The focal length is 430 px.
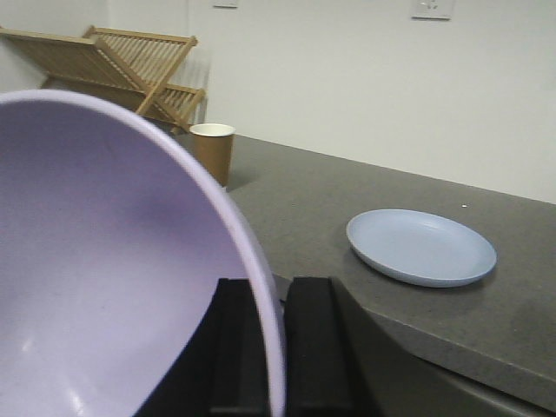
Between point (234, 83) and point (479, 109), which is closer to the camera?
point (479, 109)

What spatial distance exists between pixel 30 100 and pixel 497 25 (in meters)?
1.047

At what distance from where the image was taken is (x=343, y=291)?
10.5cm

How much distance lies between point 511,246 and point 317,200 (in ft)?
1.183

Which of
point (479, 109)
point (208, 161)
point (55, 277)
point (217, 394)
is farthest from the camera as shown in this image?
point (479, 109)

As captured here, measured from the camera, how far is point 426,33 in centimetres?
101.4

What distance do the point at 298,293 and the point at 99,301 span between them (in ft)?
0.266

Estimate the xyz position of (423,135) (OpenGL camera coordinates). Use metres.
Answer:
(0.369, 0.147, -1.083)

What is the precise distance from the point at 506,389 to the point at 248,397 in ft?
1.742

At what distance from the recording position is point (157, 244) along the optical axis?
0.471 ft

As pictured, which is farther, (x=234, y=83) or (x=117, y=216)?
(x=234, y=83)

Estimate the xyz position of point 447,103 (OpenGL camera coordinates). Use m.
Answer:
(0.409, 0.217, -1.032)

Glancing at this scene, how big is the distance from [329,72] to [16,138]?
3.645 ft

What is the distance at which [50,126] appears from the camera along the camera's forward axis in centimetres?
11.7

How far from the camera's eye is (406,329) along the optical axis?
1.781 ft

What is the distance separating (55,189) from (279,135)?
118.2 centimetres

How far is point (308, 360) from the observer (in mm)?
81

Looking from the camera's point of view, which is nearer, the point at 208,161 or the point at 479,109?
the point at 208,161

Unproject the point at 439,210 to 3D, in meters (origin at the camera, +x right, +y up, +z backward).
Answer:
(0.331, -0.033, -0.877)

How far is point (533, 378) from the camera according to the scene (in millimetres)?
473

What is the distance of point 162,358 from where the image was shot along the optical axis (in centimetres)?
14.3

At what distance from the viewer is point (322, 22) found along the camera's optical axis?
3.728 ft

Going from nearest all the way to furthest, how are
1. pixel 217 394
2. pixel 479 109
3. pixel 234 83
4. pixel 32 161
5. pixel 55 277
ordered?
1. pixel 217 394
2. pixel 32 161
3. pixel 55 277
4. pixel 479 109
5. pixel 234 83
